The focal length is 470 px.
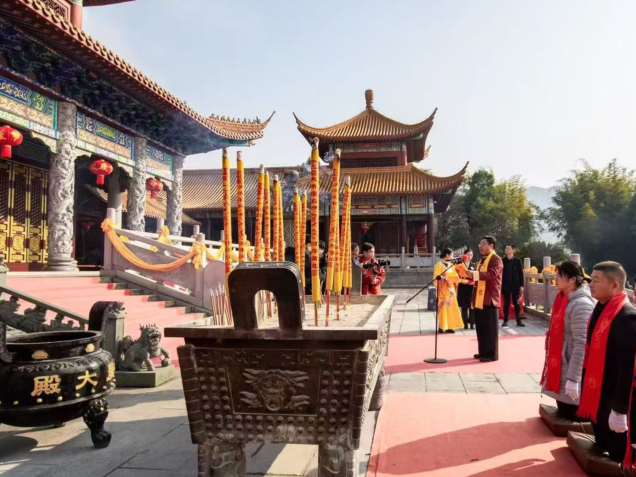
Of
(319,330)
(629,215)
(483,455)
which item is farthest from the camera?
(629,215)

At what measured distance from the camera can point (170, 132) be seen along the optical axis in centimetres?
1366

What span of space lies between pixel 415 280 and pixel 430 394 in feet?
54.5

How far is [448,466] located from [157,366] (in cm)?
370

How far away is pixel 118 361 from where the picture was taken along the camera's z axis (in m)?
5.33

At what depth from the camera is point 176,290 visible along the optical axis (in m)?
9.04

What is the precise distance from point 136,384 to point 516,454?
3.91 metres

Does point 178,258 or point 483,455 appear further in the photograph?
point 178,258

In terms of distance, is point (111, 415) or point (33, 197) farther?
point (33, 197)

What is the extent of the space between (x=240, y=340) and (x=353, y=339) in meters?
0.54

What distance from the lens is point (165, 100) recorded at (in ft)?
37.8

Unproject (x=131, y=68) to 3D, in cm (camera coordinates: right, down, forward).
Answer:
(-368, -342, 1028)

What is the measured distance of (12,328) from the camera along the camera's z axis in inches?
225

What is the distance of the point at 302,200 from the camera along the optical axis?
3850 millimetres

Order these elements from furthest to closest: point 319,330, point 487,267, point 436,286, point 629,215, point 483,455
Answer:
point 629,215, point 436,286, point 487,267, point 483,455, point 319,330

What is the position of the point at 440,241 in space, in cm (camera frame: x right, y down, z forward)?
(1005, 28, 3716)

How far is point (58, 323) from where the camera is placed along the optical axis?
5.74 m

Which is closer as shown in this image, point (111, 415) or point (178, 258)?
point (111, 415)

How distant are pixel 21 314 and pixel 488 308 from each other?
5635mm

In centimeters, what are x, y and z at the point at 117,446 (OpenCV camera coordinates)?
(-140, 149, 349)

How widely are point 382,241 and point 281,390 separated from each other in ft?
73.9

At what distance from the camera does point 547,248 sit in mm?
34076

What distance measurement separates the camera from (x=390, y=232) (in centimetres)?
2448
